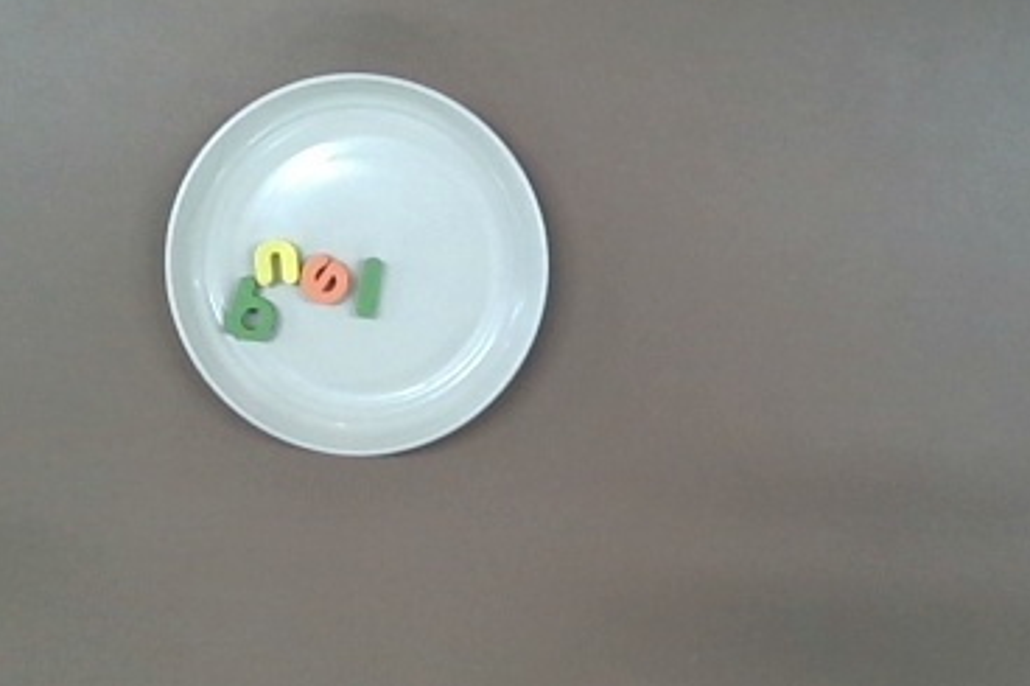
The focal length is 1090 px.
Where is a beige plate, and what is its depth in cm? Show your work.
Location: (418, 376)
Endpoints: (163, 264), (549, 264)
Apparent span = 549 − 163 = 386 px
Physical span ≈ 20.0 cm
Depth = focal length × physical span / apparent span = 1090 × 20.0 / 386 = 56.5 cm
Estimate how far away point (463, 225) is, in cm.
58.0
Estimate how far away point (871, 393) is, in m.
0.60
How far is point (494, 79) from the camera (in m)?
0.57
